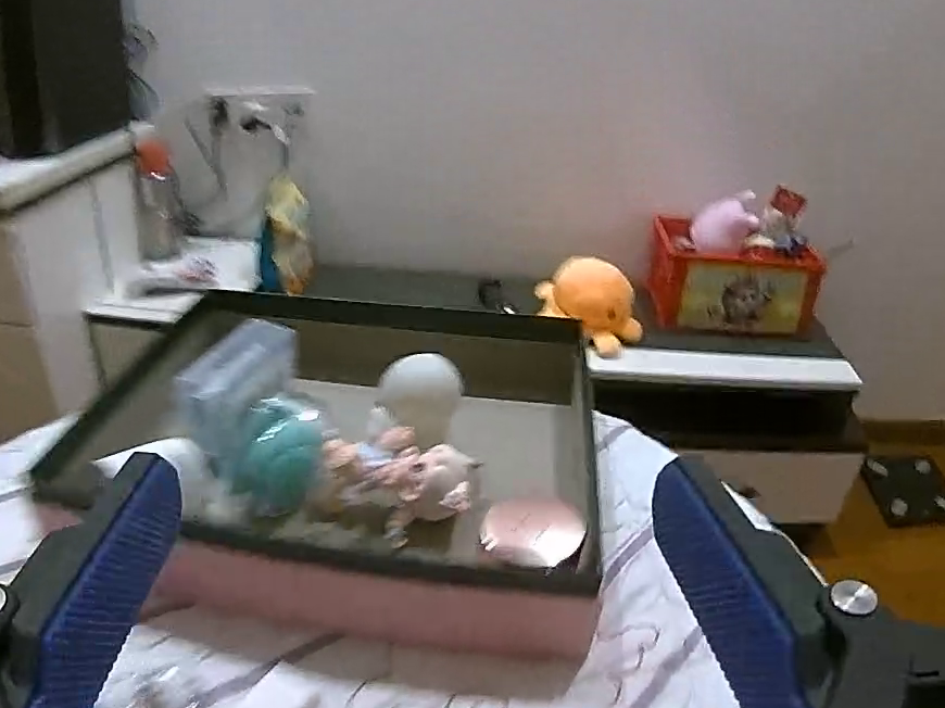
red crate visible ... Y.
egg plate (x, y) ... Can't see any egg plate.
